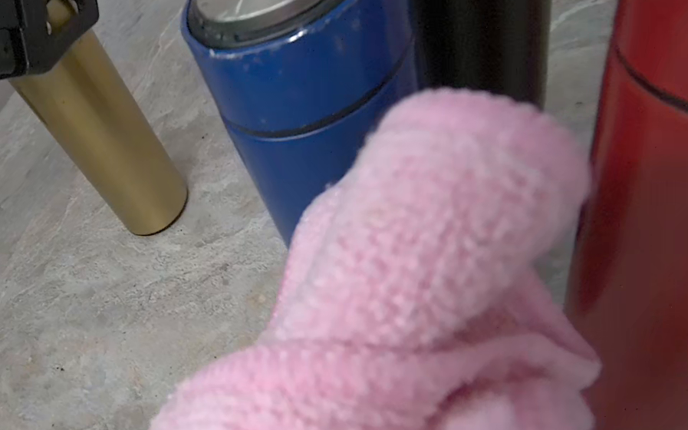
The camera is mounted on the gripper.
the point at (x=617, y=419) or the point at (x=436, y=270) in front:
The point at (x=436, y=270).
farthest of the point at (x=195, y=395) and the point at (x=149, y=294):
The point at (x=149, y=294).
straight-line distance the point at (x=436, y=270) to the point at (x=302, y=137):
0.106 m.
